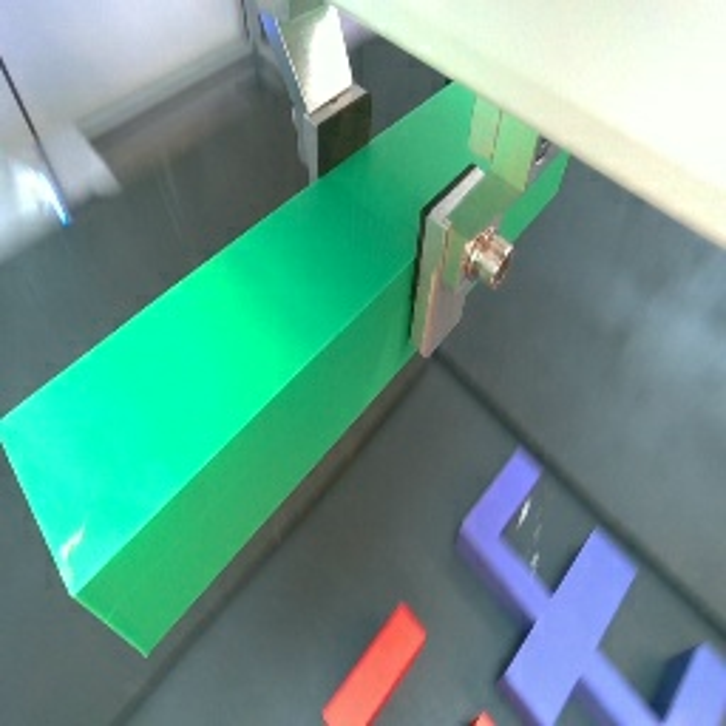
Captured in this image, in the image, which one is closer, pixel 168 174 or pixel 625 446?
pixel 625 446

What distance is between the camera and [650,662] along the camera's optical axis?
0.29 metres

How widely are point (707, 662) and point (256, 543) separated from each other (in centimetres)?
28.6

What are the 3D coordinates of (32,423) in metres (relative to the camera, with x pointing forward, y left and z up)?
(0.108, 0.079, -0.011)

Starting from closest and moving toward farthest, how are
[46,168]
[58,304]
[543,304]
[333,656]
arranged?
[333,656] < [543,304] < [58,304] < [46,168]

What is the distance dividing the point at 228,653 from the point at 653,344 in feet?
1.10

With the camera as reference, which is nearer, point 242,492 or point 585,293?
point 242,492

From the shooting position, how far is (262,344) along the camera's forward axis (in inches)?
4.72

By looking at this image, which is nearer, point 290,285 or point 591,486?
point 290,285

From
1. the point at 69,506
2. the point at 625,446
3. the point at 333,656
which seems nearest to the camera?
the point at 69,506

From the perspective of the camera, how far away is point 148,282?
0.45m

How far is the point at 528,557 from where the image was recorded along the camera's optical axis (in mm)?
323

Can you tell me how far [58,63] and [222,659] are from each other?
60.5cm

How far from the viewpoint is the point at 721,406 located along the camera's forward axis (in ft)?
0.97

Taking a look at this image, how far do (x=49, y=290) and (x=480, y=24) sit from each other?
506 millimetres

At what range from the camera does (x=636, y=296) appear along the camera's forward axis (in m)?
0.32

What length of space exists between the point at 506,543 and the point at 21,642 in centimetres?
33.9

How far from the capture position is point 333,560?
322 mm

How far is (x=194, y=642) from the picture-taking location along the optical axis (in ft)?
0.97

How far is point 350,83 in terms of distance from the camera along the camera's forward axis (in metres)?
0.15

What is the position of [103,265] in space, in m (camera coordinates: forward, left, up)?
(0.466, 0.265, 0.080)

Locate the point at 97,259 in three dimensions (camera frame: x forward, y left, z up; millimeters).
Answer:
(470, 274, 86)

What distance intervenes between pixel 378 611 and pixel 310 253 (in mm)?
229
